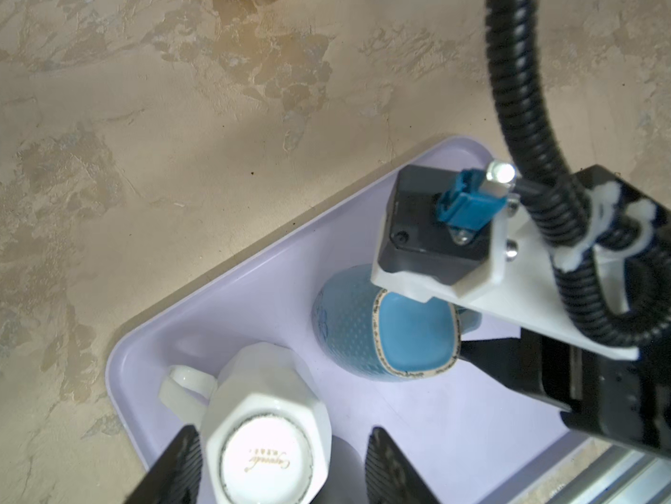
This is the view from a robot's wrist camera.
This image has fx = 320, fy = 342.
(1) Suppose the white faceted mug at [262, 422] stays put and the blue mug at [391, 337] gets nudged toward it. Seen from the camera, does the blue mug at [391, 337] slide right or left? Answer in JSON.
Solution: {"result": "left"}
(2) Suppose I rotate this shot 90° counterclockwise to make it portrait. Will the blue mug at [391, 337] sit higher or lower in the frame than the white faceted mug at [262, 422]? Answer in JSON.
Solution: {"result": "higher"}
